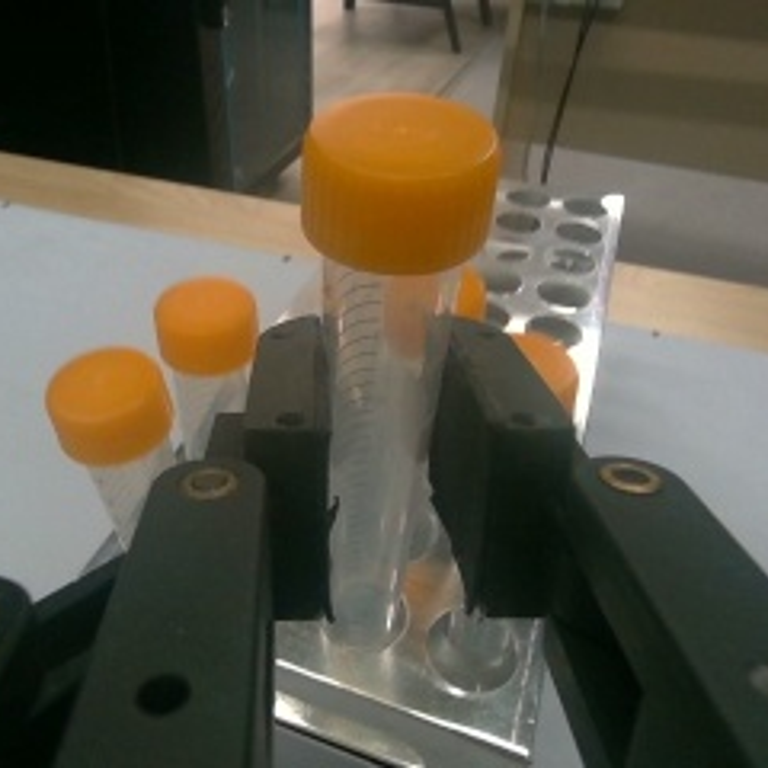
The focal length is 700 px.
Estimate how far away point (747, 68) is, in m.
1.21
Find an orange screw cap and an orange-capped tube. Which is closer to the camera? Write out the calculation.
Orange screw cap: at (398, 148), depth: about 6.4 cm
Orange-capped tube: at (110, 408), depth: about 11.9 cm
Comparison: 6.4 < 11.9
Closer to the camera: orange screw cap
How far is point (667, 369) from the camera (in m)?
0.33
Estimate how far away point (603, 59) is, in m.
1.29
